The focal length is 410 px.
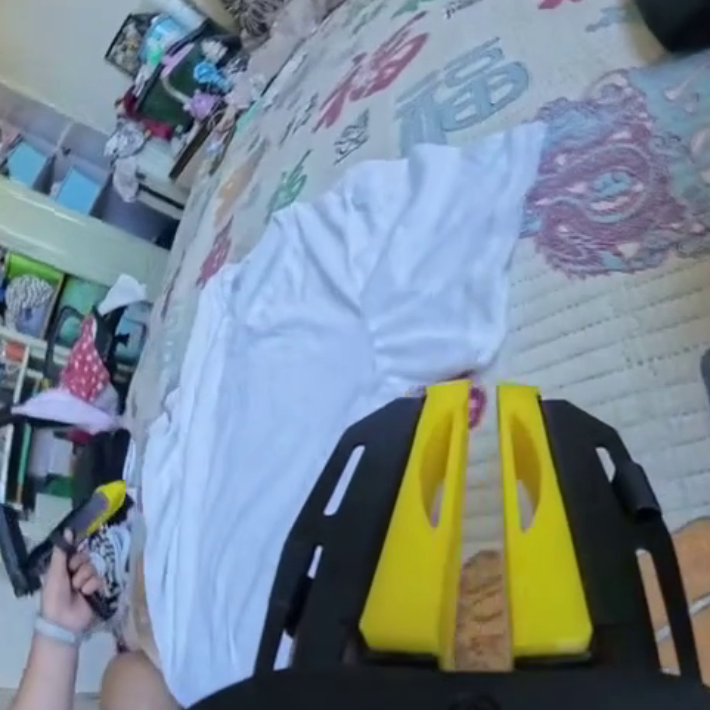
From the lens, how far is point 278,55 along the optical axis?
46.31 inches

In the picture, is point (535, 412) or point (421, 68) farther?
point (421, 68)

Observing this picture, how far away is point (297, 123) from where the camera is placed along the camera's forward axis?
68.7cm

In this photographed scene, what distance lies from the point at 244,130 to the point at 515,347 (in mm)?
1178

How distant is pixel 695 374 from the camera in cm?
13.9

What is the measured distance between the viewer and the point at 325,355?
34.7cm

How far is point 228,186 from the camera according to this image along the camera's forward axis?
0.907 meters

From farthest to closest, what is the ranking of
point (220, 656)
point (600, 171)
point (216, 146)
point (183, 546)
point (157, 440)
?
point (216, 146)
point (157, 440)
point (183, 546)
point (220, 656)
point (600, 171)

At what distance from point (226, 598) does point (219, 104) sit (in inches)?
76.34

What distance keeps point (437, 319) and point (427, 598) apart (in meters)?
0.218

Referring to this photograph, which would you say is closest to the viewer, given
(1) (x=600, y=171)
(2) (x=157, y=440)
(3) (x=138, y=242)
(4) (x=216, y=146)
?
(1) (x=600, y=171)

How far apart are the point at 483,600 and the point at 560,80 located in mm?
361

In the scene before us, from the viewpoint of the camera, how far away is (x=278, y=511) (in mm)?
338

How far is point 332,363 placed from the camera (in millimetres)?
335

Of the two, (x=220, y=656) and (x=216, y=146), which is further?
(x=216, y=146)

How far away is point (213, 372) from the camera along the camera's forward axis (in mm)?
541

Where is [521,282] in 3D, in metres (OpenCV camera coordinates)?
(0.094, -0.043, 0.224)

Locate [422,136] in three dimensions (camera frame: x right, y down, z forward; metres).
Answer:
(0.053, -0.203, 0.356)

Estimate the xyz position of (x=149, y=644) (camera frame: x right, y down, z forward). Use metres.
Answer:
(-0.388, 0.467, 0.581)

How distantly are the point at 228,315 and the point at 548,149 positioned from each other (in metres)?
0.435

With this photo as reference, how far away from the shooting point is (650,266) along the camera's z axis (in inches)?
6.65

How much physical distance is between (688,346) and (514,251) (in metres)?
0.119

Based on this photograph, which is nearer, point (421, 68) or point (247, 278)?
point (421, 68)
